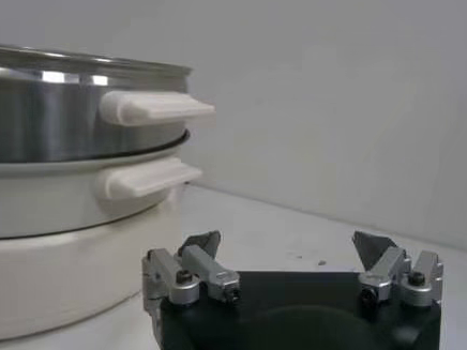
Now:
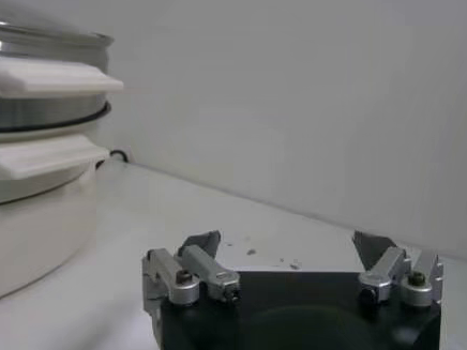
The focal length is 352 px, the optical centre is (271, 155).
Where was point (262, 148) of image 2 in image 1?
[318, 163]
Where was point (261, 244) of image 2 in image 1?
[329, 255]
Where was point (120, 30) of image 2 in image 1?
[177, 60]
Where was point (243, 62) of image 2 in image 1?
[295, 82]
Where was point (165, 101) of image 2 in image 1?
[221, 123]
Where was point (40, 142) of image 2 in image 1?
[146, 164]
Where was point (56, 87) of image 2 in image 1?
[168, 113]
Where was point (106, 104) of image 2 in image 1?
[186, 130]
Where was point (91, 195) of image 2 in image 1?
[175, 213]
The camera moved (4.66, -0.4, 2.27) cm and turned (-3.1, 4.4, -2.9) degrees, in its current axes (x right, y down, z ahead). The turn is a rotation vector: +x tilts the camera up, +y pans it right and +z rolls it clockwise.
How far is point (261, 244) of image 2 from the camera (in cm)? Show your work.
Match in image 1: (329, 255)
Lens distortion: small
With the camera's turn undone = (329, 255) rotated by (3.1, -4.4, 2.9) degrees = (296, 236)
Parallax in x = 296 - 261 = 35 px
Pixels from centre = 296 - 271 = 25 px
Depth = (focal length * move right - pixels from centre * move ahead) / parallax = (352 * 4.66 - 25 * 2.27) / 35 = (1640.32 - 56.75) / 35 = 1583.57 / 35 = 45.2 cm
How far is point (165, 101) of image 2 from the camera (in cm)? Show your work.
Match in image 1: (221, 123)
Lens distortion: small
With the camera's turn undone = (221, 123) rotated by (3.1, -4.4, 2.9) degrees = (195, 100)
Parallax in x = 195 - 165 = 30 px
Pixels from centre = 195 - 271 = -76 px
Depth = (focal length * move right - pixels from centre * move ahead) / parallax = (352 * 4.66 - (-76) * 2.27) / 30 = (1640.32 - (-172.52)) / 30 = 1812.84 / 30 = 60.4 cm
